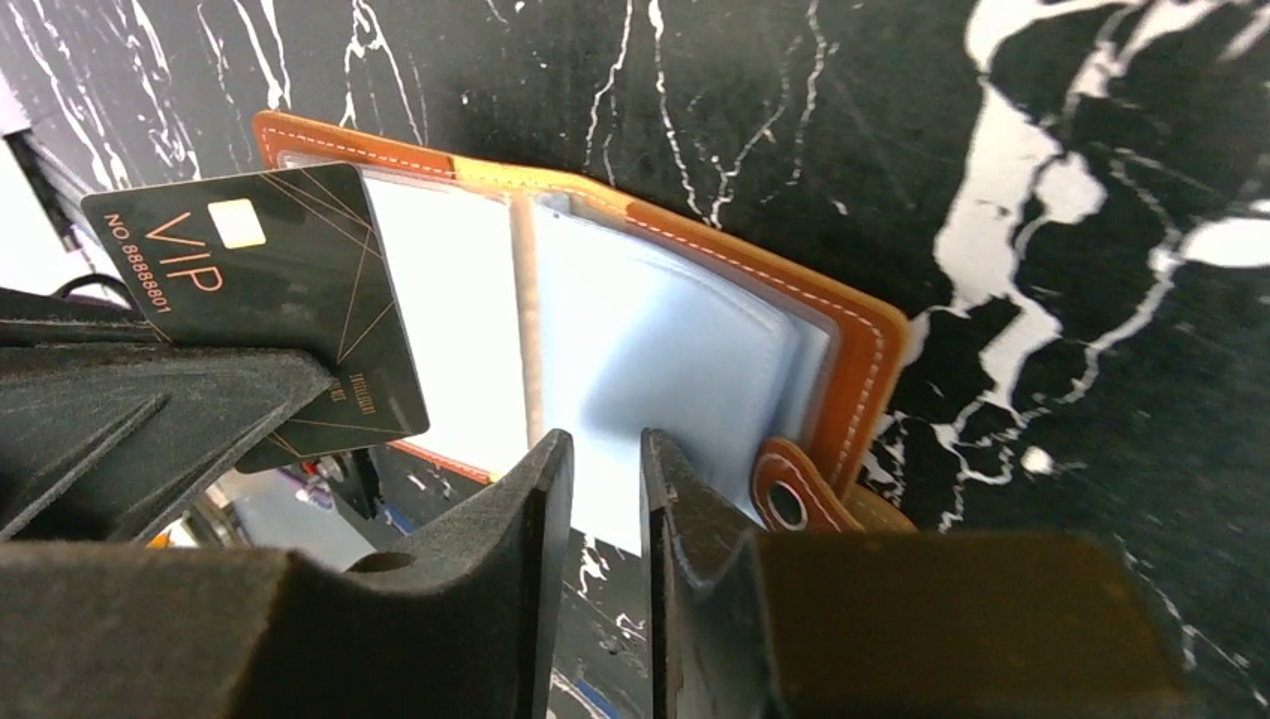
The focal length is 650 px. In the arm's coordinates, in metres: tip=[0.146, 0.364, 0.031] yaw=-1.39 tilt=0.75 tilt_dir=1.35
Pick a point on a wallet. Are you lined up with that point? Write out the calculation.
Wallet: at (605, 322)
Going straight down, the gripper lands at: (617, 430)
Error right in the image ≈ -0.003 m
Error up in the image ≈ 0.028 m
Image right, in the arm's axes = (cos(yaw), sin(yaw)) = (cos(-1.39), sin(-1.39)) = (0.180, -0.984)
Image up, in the arm's axes = (-sin(yaw), cos(yaw)) = (0.984, 0.180)
Move = error right * image right + error up * image up = -0.003 * (0.180, -0.984) + 0.028 * (0.984, 0.180) = (0.027, 0.008) m
Target = tip + move = (0.146, 0.364) + (0.027, 0.008) = (0.173, 0.372) m
Distance to move = sqrt(0.027^2 + 0.008^2) = 0.028 m
Lined up (within 0.02 m)? 0.028 >= 0.02, so no
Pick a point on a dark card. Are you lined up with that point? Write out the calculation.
Dark card: at (249, 250)
Going straight down, the gripper lands at: (617, 430)
Error right in the image ≈ -0.076 m
Error up in the image ≈ 0.037 m
Image right, in the arm's axes = (cos(yaw), sin(yaw)) = (cos(-1.39), sin(-1.39)) = (0.180, -0.984)
Image up, in the arm's axes = (-sin(yaw), cos(yaw)) = (0.984, 0.180)
Move = error right * image right + error up * image up = -0.076 * (0.180, -0.984) + 0.037 * (0.984, 0.180) = (0.023, 0.081) m
Target = tip + move = (0.146, 0.364) + (0.023, 0.081) = (0.169, 0.445) m
Distance to move = sqrt(0.023^2 + 0.081^2) = 0.084 m
Lined up (within 0.02 m)? 0.084 >= 0.02, so no
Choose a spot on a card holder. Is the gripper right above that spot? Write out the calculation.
Card holder: at (839, 322)
Going straight down, the gripper lands at: (617, 430)
Error right in the image ≈ 0.046 m
Error up in the image ≈ 0.044 m
Image right, in the arm's axes = (cos(yaw), sin(yaw)) = (cos(-1.39), sin(-1.39)) = (0.180, -0.984)
Image up, in the arm's axes = (-sin(yaw), cos(yaw)) = (0.984, 0.180)
Move = error right * image right + error up * image up = 0.046 * (0.180, -0.984) + 0.044 * (0.984, 0.180) = (0.052, -0.037) m
Target = tip + move = (0.146, 0.364) + (0.052, -0.037) = (0.198, 0.327) m
Distance to move = sqrt(0.052^2 + (-0.037)^2) = 0.064 m
Lined up (within 0.02 m)? 0.064 >= 0.02, so no
